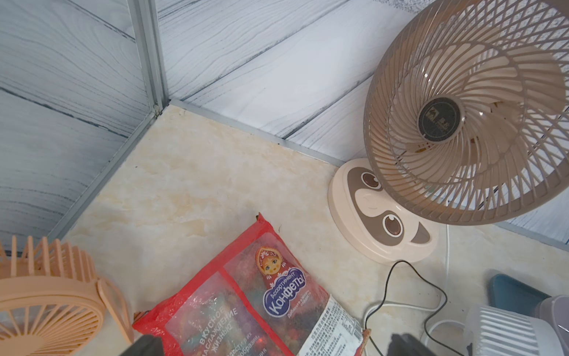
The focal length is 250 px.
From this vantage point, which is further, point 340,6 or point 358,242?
point 358,242

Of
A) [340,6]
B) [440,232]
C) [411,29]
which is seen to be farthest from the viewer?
[440,232]

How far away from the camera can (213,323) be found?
0.815ft

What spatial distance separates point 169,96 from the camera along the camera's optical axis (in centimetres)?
46.9

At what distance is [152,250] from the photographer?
0.321 meters

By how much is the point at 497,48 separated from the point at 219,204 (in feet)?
1.212

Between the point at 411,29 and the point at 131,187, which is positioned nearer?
the point at 411,29

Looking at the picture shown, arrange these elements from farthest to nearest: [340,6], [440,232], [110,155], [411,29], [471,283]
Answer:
[440,232]
[471,283]
[110,155]
[340,6]
[411,29]

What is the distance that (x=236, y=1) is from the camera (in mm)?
361

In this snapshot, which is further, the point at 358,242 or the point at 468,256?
the point at 468,256

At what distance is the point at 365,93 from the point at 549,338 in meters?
0.367

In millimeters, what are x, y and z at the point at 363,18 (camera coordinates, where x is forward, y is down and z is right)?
(369, -207, 108)

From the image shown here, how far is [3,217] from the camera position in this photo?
0.264 meters

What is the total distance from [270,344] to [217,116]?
1.257 ft

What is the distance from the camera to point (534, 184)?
26.0 centimetres

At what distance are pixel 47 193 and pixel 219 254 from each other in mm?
256

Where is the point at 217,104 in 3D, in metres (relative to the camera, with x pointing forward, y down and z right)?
(0.469, -0.130, -0.130)

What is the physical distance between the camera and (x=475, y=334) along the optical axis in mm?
299

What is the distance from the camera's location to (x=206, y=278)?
0.875 ft

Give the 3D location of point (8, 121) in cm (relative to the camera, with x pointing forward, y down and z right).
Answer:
(25.5, -5.9, -31.0)

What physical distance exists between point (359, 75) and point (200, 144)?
0.294 m

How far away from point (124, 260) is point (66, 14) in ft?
0.984

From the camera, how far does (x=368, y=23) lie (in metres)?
0.373
